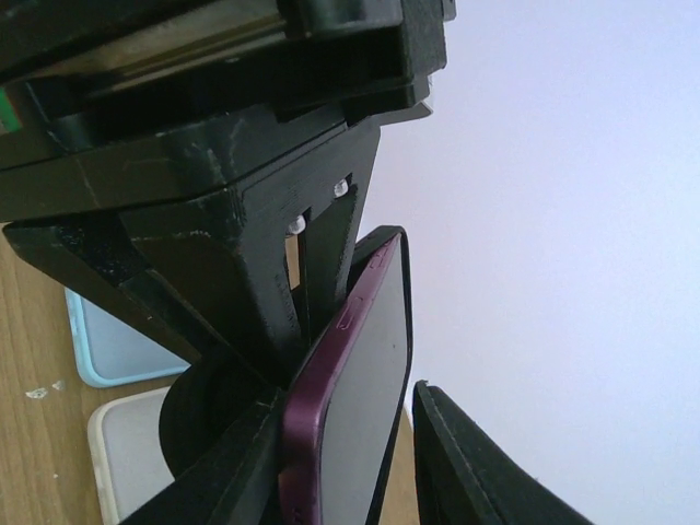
<question>what is distance of the spot at (27, 46) to the camera
Roughly is fine.</question>
<answer>56mm</answer>
<question>What is the direct line distance between the spot at (36, 401) and the spot at (27, 46)? Roughly is fine.</question>
<answer>234mm</answer>
<question>How far is the spot at (652, 210) to the spot at (457, 451)? Roughly is fine.</question>
<answer>460mm</answer>
<question>whether the spot at (254, 436) is farther from the viewer than the spot at (652, 210)
Yes or no?</question>
<answer>no</answer>
<question>For the log: distance between the spot at (327, 413) and the spot at (680, 486)? Roughly is fine.</question>
<answer>502mm</answer>
